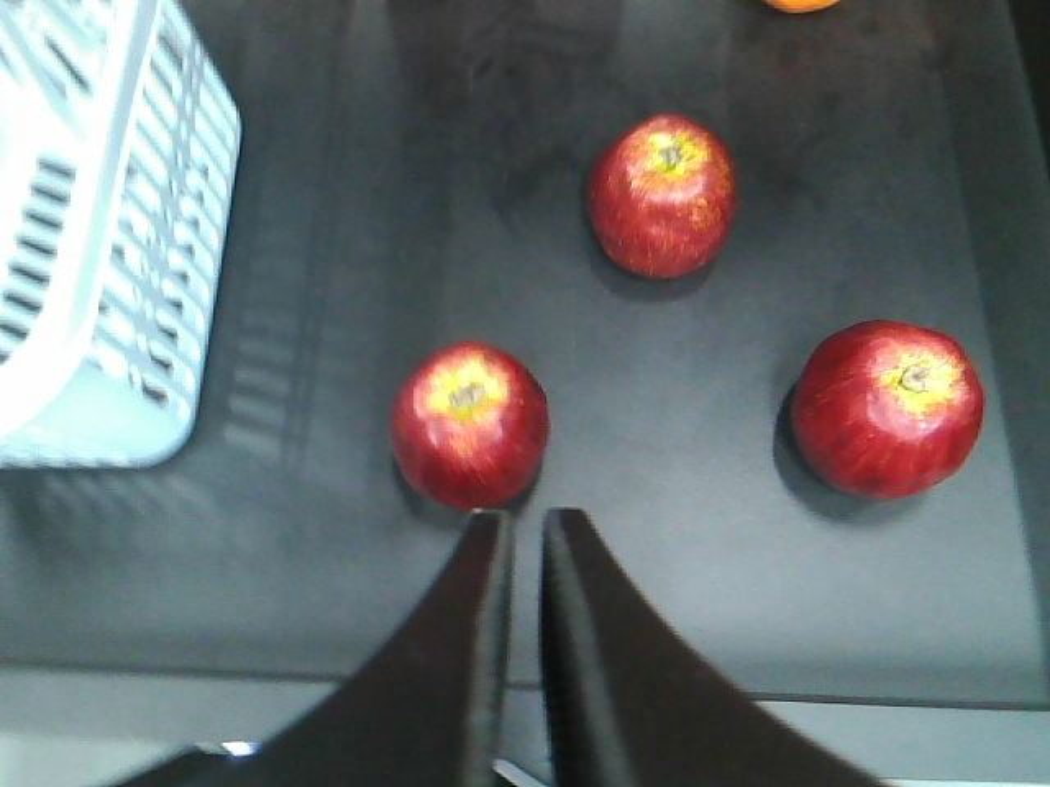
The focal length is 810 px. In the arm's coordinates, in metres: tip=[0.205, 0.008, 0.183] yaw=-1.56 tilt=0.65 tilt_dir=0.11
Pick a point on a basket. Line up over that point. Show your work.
Basket: pixel (118, 123)
Spot straight below the gripper: (525, 576)
Gap right in the image: about -0.176 m
Gap up in the image: about 0.183 m
Image right, in the arm's axes = (cos(yaw), sin(yaw)) = (cos(-1.56), sin(-1.56)) = (0.011, -1.000)
Image up, in the arm's axes = (-sin(yaw), cos(yaw)) = (1.000, 0.011)
Move = gap right * image right + gap up * image up = -0.176 * (0.011, -1.000) + 0.183 * (1.000, 0.011) = (0.181, 0.178) m
Goal = tip + move = (0.205, 0.008) + (0.181, 0.178) = (0.386, 0.186) m
Distance to move = sqrt(0.181^2 + 0.178^2) = 0.254 m
Lined up to begin with (within 0.02 m)? 0.254 >= 0.02, so no
